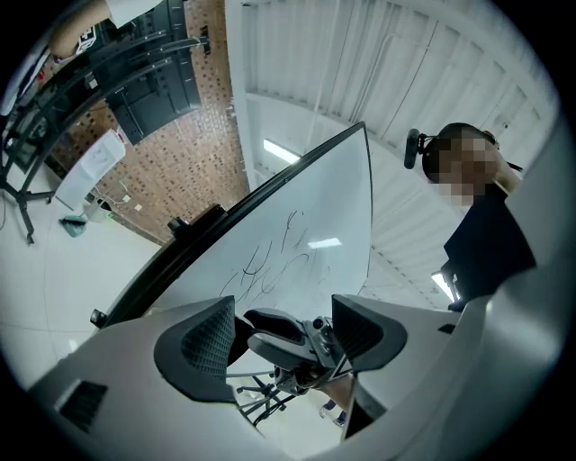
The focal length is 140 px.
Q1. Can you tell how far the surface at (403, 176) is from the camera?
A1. 128.4 cm

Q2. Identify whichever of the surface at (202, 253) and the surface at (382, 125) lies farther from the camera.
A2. the surface at (382, 125)

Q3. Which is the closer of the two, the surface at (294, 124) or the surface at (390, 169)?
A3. the surface at (390, 169)

